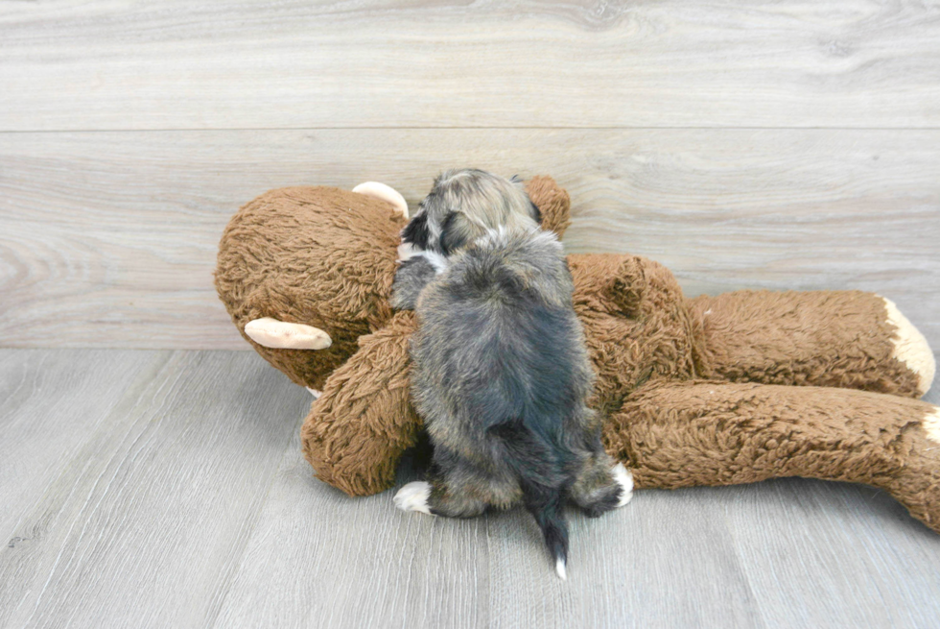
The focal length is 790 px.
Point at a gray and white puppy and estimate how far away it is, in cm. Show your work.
Pixel: (499, 363)
Opposite edges: (458, 170), (562, 576)
Size in pixels = √((562 - 458)² + (576 - 170)²) = 419 px
Physical size ≈ 24.0 cm
Distance from the camera = focal length · physical size / size in pixels = 790 · 24.0 / 419 = 45.3 cm
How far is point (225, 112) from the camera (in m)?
0.548
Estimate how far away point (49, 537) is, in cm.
48.4
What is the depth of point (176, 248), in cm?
60.3
